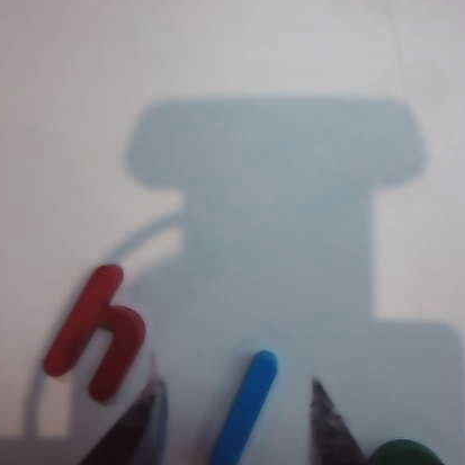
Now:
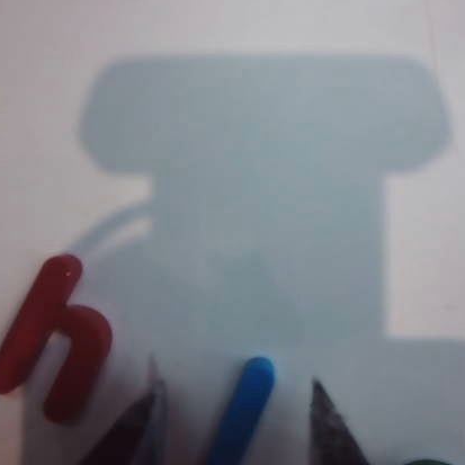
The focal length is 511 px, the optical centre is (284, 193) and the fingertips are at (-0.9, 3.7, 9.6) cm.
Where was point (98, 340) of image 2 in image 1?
[134, 335]
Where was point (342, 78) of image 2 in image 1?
[336, 116]
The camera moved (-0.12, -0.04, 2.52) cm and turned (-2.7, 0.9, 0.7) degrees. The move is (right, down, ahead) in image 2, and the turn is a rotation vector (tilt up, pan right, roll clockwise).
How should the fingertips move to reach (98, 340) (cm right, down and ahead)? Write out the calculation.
Same point in image 1: (134, 335)
Lens distortion: small
Without the rotation = (134, 335) rotated by (2.7, -0.9, -0.7) degrees = (129, 312)
Shift in x = 129 - 98 = 31 px
Pixels from centre = 129 - 284 = -155 px
Depth = (focal length * move right - pixels from centre * move ahead) / shift = (511 * (-0.12) - (-155) * 2.52) / 31 = (-61.32 - (-390.6)) / 31 = 329.28 / 31 = 10.6 cm
Right of the camera = (x - centre x) * depth / focal length = (98 - 284) * 10.6 / 511 = -3.9 cm
Down from the camera = (y - centre y) * depth / focal length = (340 - 193) * 10.6 / 511 = 3.0 cm
Offset = (right, down, depth) - fingertips = (-3.9, 3.0, 10.6) - (-0.9, 3.7, 9.6) = (-3.0, -0.7, 1.0) cm
Is that point where the fingertips would close? maybe
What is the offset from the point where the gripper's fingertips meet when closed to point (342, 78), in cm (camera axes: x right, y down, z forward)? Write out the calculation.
Same point in image 1: (336, 116)
Lens distortion: small
Without the rotation = (336, 116) rotated by (2.7, -0.9, -0.7) degrees = (327, 91)
Shift in x = 327 - 342 = -15 px
Pixels from centre = 327 - 284 = 43 px
Depth = (focal length * move right - pixels from centre * move ahead) / shift = (511 * (-0.12) - 43 * 2.52) / (-15) = (-61.32 - 108.36) / (-15) = -169.68 / (-15) = 11.3 cm
Right of the camera = (x - centre x) * depth / focal length = (342 - 284) * 11.3 / 511 = 1.3 cm
Down from the camera = (y - centre y) * depth / focal length = (78 - 193) * 11.3 / 511 = -2.5 cm
Offset = (right, down, depth) - fingertips = (1.3, -2.5, 11.3) - (-0.9, 3.7, 9.6) = (2.2, -6.2, 1.7) cm
Is that point where the fingertips would close? no
